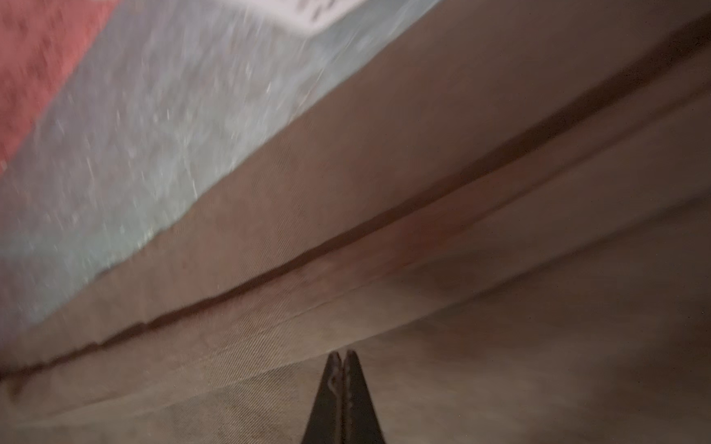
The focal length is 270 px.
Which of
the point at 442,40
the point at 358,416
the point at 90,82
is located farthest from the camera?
the point at 90,82

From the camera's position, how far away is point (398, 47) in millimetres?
143

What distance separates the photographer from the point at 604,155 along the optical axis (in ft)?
0.359

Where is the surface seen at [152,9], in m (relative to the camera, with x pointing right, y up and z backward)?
(-0.187, 0.183, -0.235)

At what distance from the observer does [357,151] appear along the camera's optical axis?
5.97 inches

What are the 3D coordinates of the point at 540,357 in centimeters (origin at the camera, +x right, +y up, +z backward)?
(7.4, -5.1, -11.8)

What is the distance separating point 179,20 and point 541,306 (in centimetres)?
31.2

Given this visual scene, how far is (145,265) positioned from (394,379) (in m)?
0.220

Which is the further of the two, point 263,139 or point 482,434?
point 263,139

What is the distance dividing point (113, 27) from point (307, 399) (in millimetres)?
376

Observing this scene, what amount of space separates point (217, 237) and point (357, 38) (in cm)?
15.2

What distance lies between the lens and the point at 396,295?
137 mm

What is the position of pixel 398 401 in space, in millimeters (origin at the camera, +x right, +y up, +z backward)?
(21, -82, -140)

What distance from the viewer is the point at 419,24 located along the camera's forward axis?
0.458 feet

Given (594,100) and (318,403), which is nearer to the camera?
(318,403)

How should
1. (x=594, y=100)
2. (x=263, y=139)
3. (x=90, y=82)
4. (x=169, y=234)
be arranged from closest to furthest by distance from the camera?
1. (x=594, y=100)
2. (x=263, y=139)
3. (x=169, y=234)
4. (x=90, y=82)

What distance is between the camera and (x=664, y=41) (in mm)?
105

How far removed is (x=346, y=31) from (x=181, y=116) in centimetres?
15.1

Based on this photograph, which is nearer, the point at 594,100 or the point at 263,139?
the point at 594,100

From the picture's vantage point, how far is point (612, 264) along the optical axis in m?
0.110

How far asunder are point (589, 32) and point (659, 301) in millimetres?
98

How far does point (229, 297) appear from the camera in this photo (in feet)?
0.602

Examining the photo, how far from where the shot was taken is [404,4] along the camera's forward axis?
143 mm
